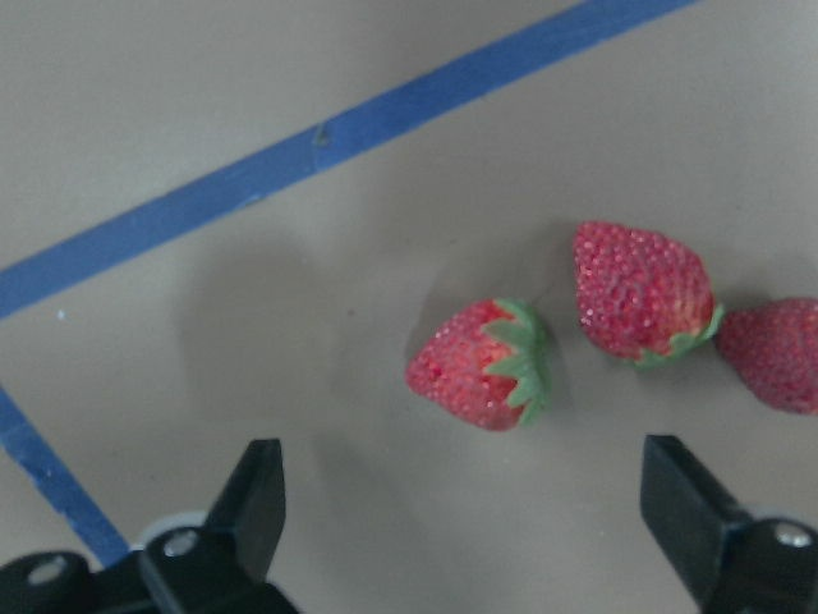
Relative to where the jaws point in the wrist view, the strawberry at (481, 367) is 2.9 centimetres up.
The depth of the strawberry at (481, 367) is 13.5 centimetres.
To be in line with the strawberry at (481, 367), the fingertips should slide 0.3 centimetres right.
